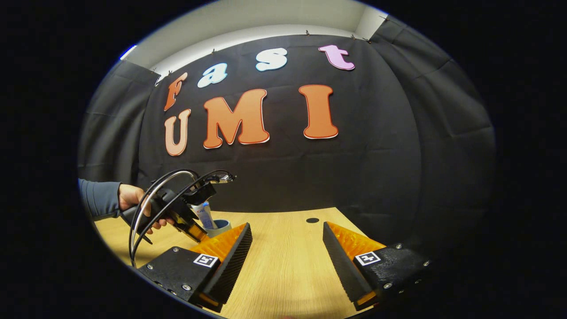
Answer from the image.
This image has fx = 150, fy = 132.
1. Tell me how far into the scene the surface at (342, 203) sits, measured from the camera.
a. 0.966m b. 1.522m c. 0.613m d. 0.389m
c
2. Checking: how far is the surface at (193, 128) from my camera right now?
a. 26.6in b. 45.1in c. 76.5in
a
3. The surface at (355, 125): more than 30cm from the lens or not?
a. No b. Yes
b
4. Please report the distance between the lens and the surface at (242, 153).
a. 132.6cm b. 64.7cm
b
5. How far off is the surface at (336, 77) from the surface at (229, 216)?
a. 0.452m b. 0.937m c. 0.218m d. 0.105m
b
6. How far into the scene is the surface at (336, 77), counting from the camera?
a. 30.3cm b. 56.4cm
b
